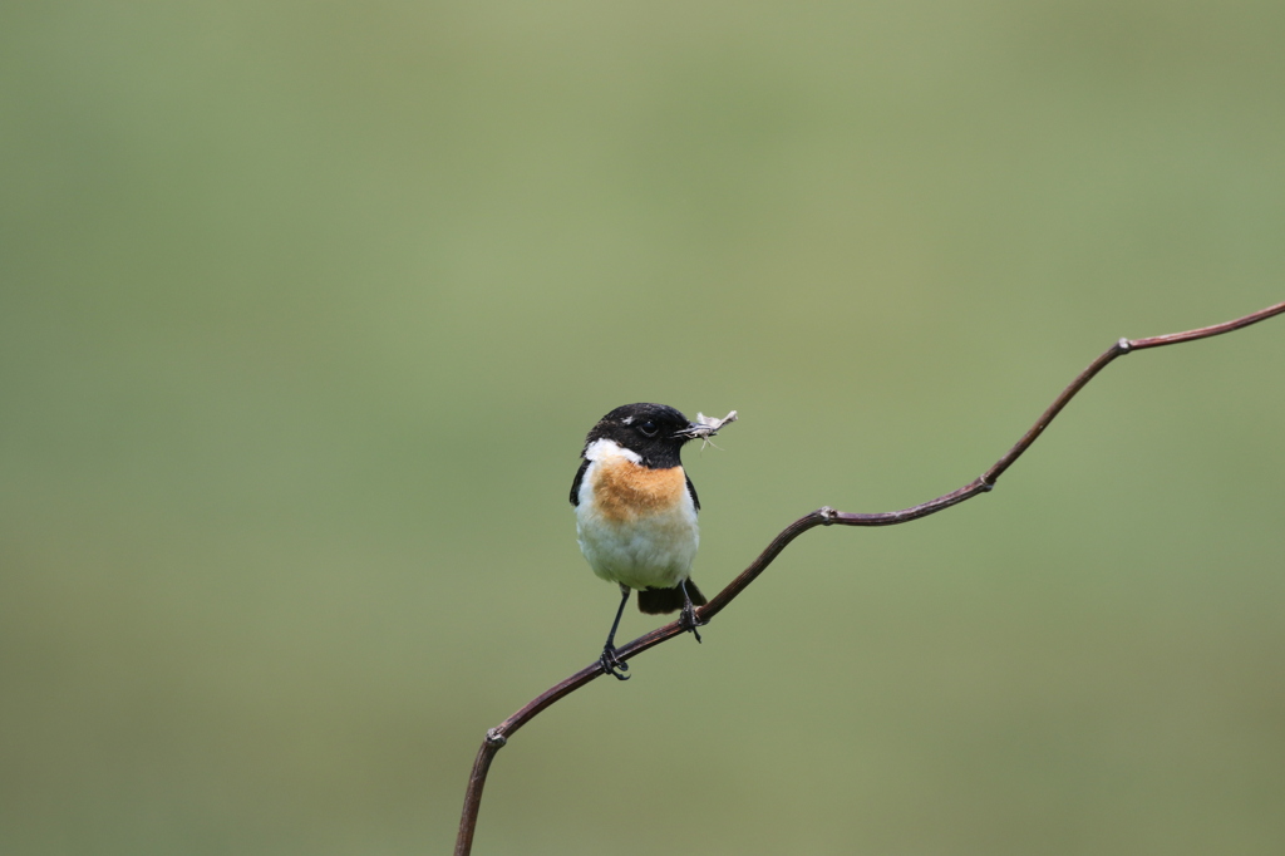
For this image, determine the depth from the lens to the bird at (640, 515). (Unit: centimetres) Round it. 62 cm
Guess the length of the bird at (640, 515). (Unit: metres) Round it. 0.12 m
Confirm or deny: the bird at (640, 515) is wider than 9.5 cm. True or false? false
